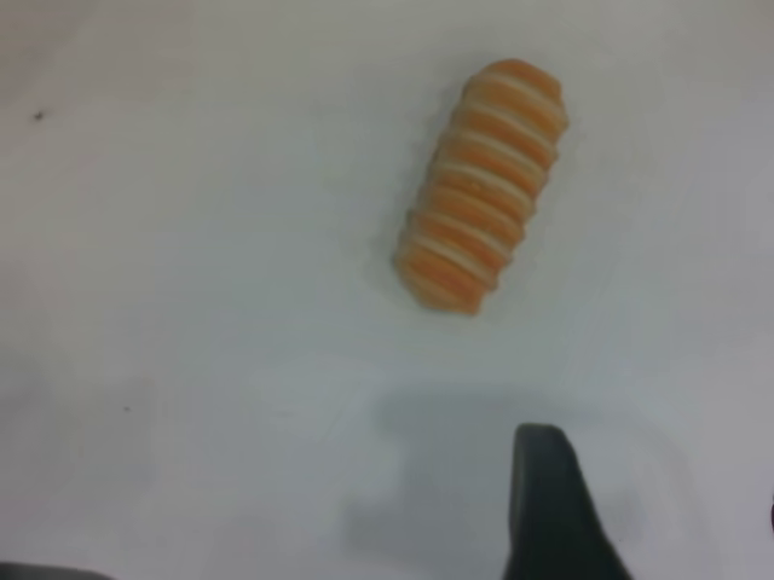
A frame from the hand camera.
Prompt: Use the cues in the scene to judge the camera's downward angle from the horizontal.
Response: 80 degrees

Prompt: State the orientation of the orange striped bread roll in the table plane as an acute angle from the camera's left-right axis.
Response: 67 degrees

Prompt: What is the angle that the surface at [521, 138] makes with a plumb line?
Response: 80 degrees

